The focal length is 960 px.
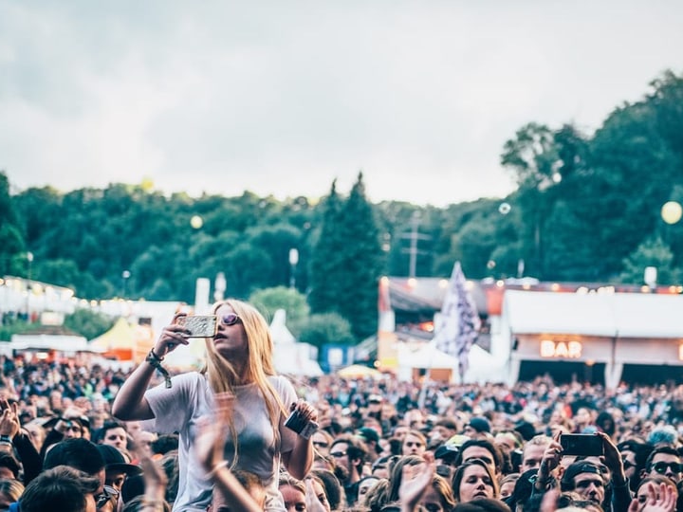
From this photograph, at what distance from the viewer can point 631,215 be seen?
6918 cm

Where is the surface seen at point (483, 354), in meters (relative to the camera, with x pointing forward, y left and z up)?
(33.55, -4.96, -3.43)

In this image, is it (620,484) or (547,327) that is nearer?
(620,484)

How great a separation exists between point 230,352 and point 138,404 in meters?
0.42

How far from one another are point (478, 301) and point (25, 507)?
50455 mm

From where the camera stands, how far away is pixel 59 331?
42.7 metres

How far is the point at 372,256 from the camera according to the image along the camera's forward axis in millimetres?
71713

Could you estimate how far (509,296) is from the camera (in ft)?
130

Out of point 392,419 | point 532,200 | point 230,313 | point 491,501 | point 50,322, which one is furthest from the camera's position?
point 532,200

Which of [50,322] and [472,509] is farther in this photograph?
[50,322]

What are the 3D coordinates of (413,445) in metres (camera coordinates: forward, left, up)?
(8.73, -0.65, -1.72)

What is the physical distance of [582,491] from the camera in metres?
5.91

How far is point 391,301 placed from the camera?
185 ft

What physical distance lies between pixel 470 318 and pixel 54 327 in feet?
86.2

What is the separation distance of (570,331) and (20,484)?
111ft

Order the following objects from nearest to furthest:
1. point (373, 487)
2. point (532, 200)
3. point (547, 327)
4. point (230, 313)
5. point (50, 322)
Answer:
point (230, 313), point (373, 487), point (547, 327), point (50, 322), point (532, 200)

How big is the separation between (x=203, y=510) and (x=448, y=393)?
72.9 ft

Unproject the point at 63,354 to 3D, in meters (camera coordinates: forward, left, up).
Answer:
(43.41, 12.41, -4.38)

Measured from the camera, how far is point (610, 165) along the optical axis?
234ft

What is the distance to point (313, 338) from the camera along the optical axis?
6118 centimetres

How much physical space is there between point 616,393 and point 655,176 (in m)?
44.1

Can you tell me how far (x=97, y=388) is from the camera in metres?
21.6

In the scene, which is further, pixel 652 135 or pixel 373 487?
pixel 652 135
